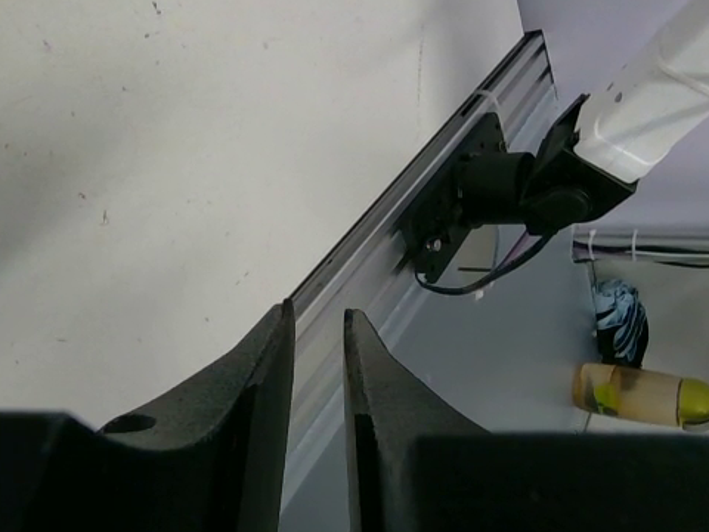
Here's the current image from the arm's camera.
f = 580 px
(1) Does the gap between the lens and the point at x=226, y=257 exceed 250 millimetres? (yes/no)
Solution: Yes.
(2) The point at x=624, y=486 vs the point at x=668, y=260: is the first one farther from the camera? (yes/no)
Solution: No.
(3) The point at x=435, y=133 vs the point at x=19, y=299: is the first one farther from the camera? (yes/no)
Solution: Yes.
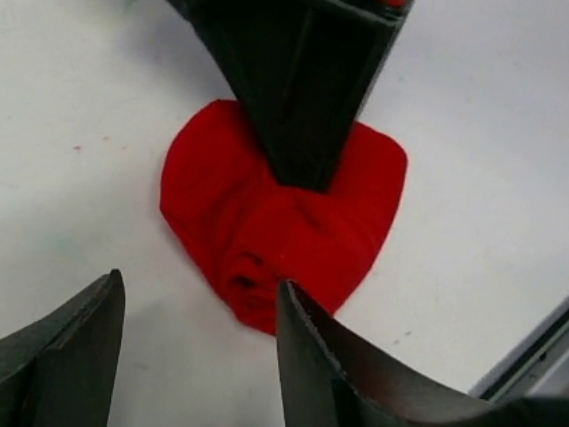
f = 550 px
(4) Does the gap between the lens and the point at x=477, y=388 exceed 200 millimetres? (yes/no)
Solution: Yes.
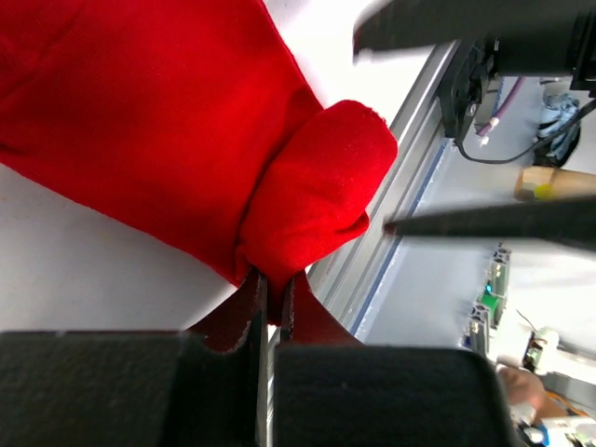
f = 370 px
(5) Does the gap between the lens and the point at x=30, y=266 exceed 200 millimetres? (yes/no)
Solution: No.
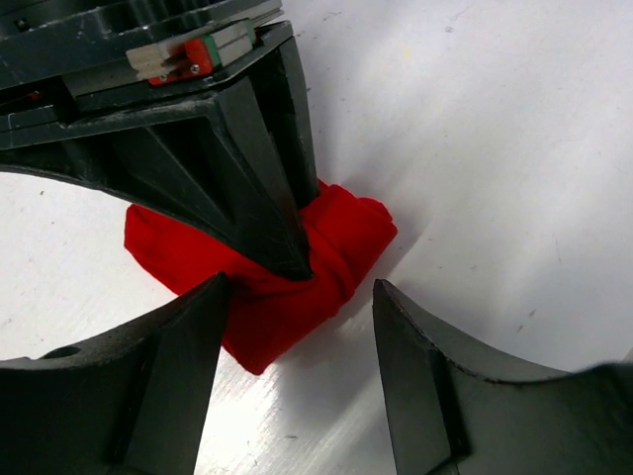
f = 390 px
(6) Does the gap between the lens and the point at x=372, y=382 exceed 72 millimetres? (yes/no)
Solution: Yes.
